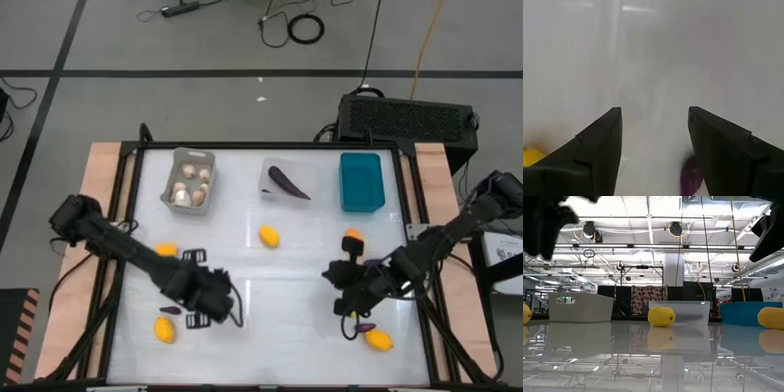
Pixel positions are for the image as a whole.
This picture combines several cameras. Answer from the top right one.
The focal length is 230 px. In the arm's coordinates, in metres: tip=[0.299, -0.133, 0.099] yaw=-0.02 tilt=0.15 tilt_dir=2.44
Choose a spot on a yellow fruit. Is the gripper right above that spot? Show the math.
Yellow fruit: pixel (526, 157)
Spot straight below the gripper: (658, 72)
Error right in the picture: about -0.133 m
Error up in the picture: about -0.089 m
Picture right, in the arm's axes = (cos(yaw), sin(yaw)) = (cos(-0.02), sin(-0.02)) = (1.000, -0.020)
Picture up, in the arm's axes = (-sin(yaw), cos(yaw)) = (0.020, 1.000)
Move = error right * picture right + error up * picture up = -0.133 * (1.000, -0.020) + (-0.089) * (0.020, 1.000) = (-0.135, -0.086) m
Target = tip + move = (0.299, -0.133) + (-0.135, -0.086) = (0.164, -0.219) m
Length of the move = sqrt((-0.135)^2 + (-0.086)^2) = 0.160 m
Lined up (within 0.02 m)? 0.160 >= 0.02, so no
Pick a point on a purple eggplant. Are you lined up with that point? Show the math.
Purple eggplant: pixel (689, 177)
Spot straight below the gripper: (658, 72)
Error right in the picture: about 0.031 m
Error up in the picture: about -0.096 m
Picture right, in the arm's axes = (cos(yaw), sin(yaw)) = (cos(-0.02), sin(-0.02)) = (1.000, -0.020)
Picture up, in the arm's axes = (-sin(yaw), cos(yaw)) = (0.020, 1.000)
Move = error right * picture right + error up * picture up = 0.031 * (1.000, -0.020) + (-0.096) * (0.020, 1.000) = (0.029, -0.097) m
Target = tip + move = (0.299, -0.133) + (0.029, -0.097) = (0.328, -0.230) m
Length of the move = sqrt(0.029^2 + (-0.097)^2) = 0.101 m
Lined up (within 0.02 m)? 0.101 >= 0.02, so no
